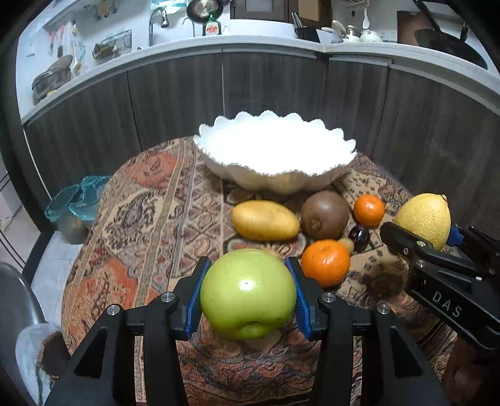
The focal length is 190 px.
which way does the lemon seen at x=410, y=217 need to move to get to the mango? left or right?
left
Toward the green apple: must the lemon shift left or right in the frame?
left
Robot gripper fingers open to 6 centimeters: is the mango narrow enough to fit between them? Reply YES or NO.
YES
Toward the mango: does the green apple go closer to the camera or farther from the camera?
farther
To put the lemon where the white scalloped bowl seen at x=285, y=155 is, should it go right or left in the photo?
left
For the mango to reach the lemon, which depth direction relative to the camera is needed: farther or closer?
closer
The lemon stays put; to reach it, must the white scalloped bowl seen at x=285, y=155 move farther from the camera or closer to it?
closer
